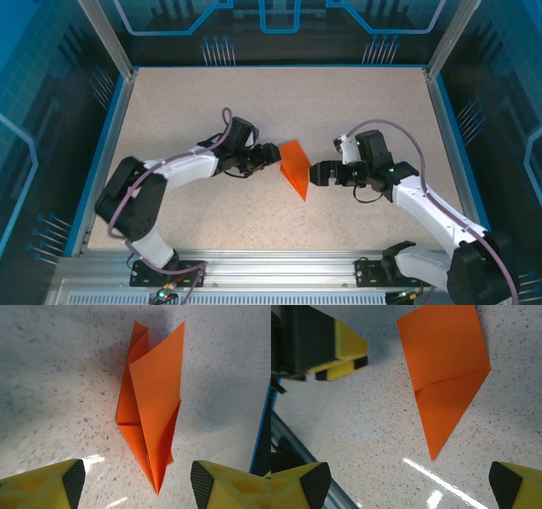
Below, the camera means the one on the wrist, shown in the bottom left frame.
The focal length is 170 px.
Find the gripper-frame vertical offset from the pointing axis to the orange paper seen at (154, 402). 10 millimetres up
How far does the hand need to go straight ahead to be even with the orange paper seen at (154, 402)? 63 millimetres
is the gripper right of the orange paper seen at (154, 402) No
